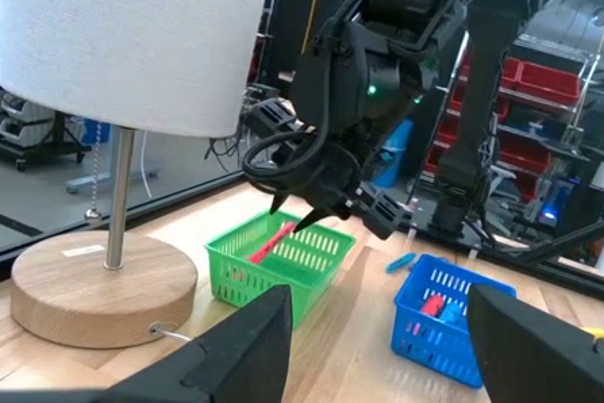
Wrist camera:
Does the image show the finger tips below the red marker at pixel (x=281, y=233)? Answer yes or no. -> yes
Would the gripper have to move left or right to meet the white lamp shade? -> left
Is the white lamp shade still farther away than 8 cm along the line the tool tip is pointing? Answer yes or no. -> yes
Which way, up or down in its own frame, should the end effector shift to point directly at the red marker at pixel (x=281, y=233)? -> down
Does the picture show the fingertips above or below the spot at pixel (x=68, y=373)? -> above
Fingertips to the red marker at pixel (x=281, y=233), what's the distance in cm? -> 40.7 cm
